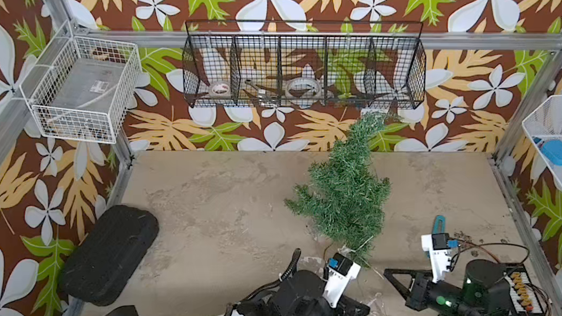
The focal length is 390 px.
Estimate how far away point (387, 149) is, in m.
1.265
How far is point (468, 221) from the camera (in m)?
1.083
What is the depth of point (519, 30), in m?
0.957
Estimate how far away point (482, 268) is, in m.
0.648
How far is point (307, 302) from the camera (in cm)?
61.9
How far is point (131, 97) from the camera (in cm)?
109.9
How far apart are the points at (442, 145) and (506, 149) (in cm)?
19.6
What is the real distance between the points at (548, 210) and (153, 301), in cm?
105.1
